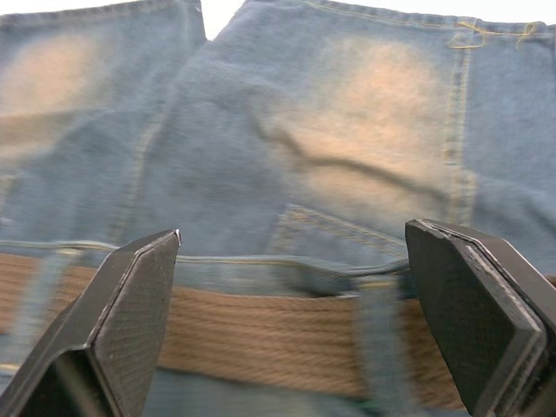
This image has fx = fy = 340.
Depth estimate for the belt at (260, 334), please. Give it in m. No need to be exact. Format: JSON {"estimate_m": 0.10}
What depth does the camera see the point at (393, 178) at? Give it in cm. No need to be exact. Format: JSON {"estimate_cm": 17}
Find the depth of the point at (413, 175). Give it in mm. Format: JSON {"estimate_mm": 169}
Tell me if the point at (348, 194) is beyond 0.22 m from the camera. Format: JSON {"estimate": false}
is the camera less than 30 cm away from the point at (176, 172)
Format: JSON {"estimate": true}
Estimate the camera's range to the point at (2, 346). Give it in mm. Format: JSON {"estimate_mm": 113}
